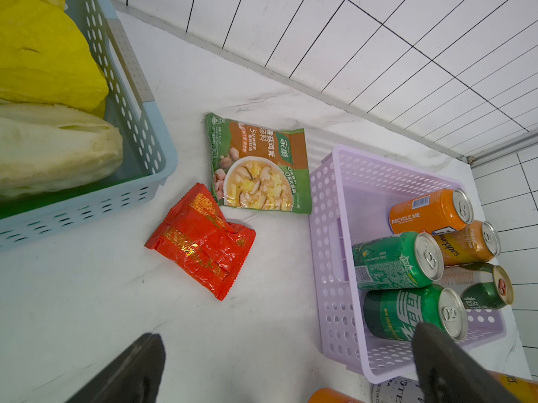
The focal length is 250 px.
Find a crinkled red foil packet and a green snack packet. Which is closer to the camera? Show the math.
Crinkled red foil packet: pixel (207, 243), depth ≈ 26.8 cm
Green snack packet: pixel (260, 162), depth ≈ 34.4 cm
Comparison: 26.8 < 34.4
Answer: crinkled red foil packet
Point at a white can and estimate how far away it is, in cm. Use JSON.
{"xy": [396, 396], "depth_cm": 30.4}
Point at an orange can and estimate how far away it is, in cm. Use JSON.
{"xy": [438, 213], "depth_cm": 38.1}
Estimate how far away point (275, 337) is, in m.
0.299
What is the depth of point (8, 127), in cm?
16.6
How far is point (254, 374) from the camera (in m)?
0.275
